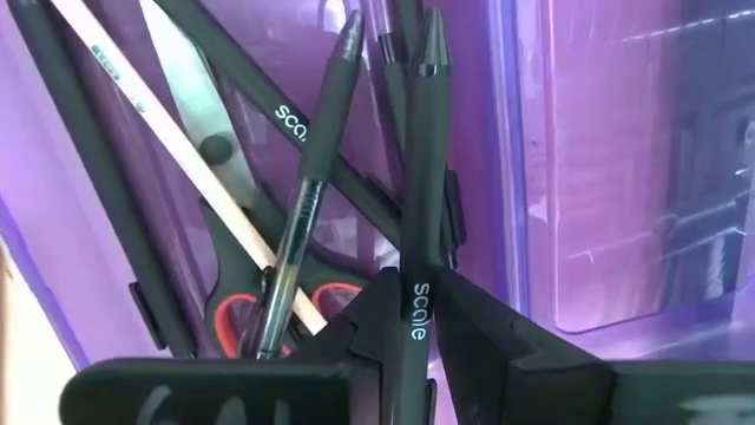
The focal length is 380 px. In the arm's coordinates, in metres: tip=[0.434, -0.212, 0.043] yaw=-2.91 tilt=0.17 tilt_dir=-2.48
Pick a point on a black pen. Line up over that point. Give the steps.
Black pen: pixel (419, 177)
Where the gripper would land: (394, 240)
Gap right in the image ~ -0.002 m
Gap up in the image ~ 0.031 m
Image right, in the arm's axes = (cos(yaw), sin(yaw)) = (cos(-2.91), sin(-2.91)) = (-0.973, -0.230)
Image up, in the arm's axes = (-sin(yaw), cos(yaw)) = (0.230, -0.973)
Move = gap right * image right + gap up * image up = -0.002 * (-0.973, -0.230) + 0.031 * (0.230, -0.973) = (0.009, -0.030) m
Goal = tip + move = (0.434, -0.212) + (0.009, -0.030) = (0.443, -0.242) m
Length of the move = sqrt(0.009**2 + (-0.030)**2) = 0.031 m
Lined up before the move (within 0.02 m)? 0.031 >= 0.02, so no
